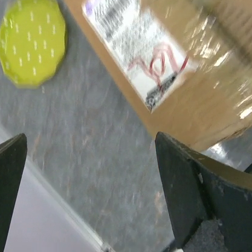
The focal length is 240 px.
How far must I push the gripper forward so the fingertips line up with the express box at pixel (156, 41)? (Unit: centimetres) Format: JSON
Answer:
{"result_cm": 9.2}
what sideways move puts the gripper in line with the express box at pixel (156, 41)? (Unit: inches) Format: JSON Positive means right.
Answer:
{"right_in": 2.2}
